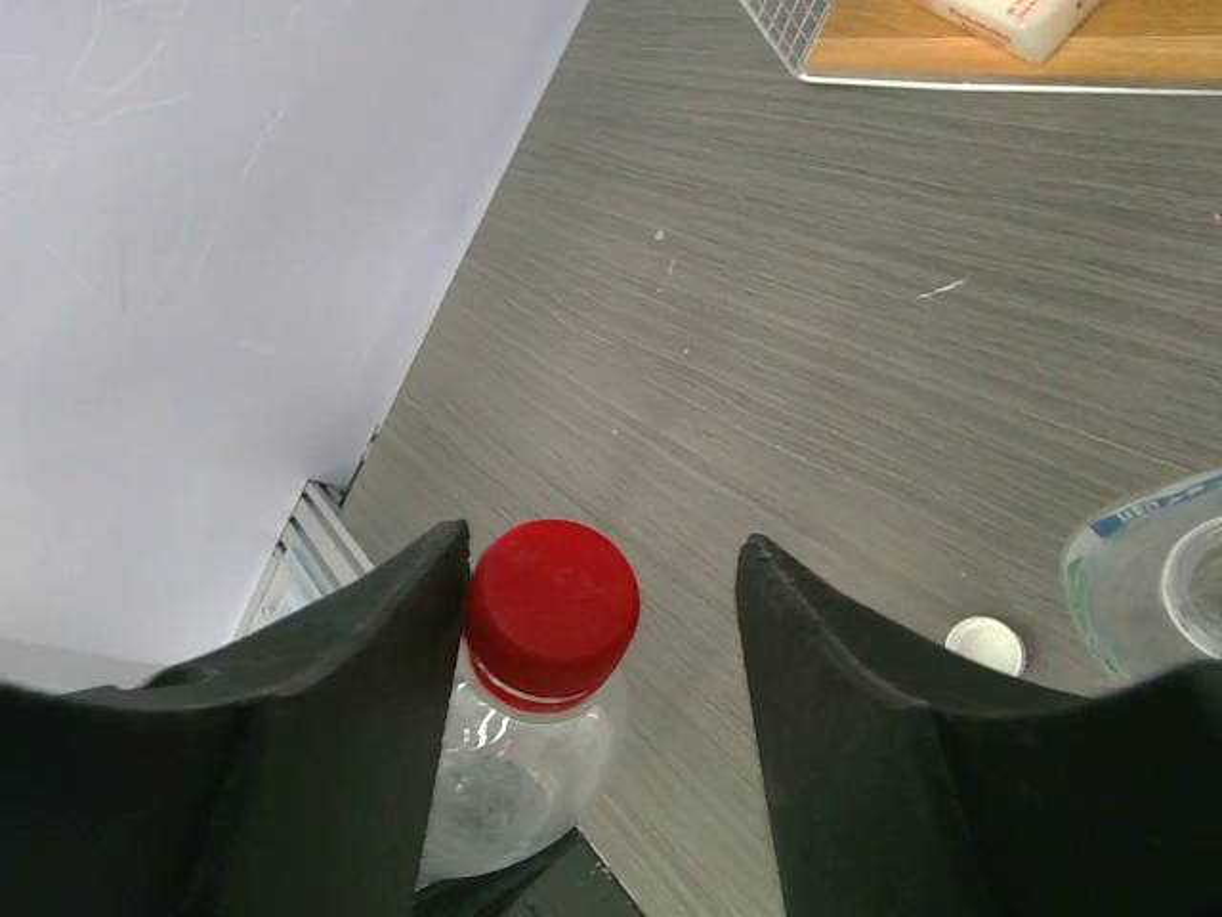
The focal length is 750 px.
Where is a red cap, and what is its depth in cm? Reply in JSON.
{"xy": [554, 600], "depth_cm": 13.0}
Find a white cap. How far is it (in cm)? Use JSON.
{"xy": [986, 640], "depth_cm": 32.2}
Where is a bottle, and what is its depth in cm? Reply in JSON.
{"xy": [524, 791], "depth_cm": 20.3}
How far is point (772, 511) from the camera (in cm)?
41.8
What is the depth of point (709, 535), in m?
0.44
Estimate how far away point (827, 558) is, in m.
0.39
